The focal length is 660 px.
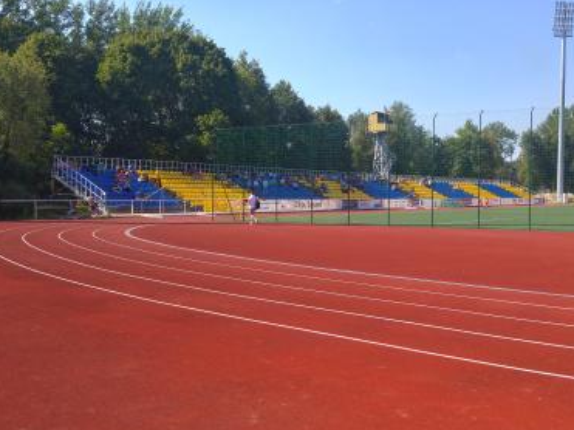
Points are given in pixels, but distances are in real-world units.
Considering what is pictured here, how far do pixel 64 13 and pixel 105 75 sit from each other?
41.8 feet

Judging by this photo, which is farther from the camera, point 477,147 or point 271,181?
point 271,181

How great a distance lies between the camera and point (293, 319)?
8852 millimetres

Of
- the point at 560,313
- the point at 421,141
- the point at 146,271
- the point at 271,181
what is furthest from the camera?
the point at 421,141

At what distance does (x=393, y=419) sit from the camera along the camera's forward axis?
494 centimetres

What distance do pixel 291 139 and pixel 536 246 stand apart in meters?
27.9

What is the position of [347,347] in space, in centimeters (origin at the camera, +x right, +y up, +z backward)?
(66, -145, -724)

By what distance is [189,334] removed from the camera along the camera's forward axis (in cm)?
796

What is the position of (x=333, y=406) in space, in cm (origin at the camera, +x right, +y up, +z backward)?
(37, -152, -530)

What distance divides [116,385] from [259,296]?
503cm

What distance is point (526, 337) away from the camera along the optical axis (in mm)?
7626

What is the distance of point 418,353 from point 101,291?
20.7 feet

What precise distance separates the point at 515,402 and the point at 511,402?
0.12 ft

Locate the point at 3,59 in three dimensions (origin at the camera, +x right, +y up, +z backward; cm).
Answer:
(-1856, 1024, -4500)

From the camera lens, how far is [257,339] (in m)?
7.65

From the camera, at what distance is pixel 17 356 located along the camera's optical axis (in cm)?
696

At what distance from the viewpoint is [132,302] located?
10263mm

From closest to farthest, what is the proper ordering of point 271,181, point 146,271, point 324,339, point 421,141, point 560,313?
point 324,339, point 560,313, point 146,271, point 271,181, point 421,141

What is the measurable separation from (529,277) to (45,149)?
142ft

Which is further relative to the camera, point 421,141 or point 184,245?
point 421,141

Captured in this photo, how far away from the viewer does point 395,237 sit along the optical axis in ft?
79.6

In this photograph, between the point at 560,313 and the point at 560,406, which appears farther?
the point at 560,313

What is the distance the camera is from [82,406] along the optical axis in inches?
210
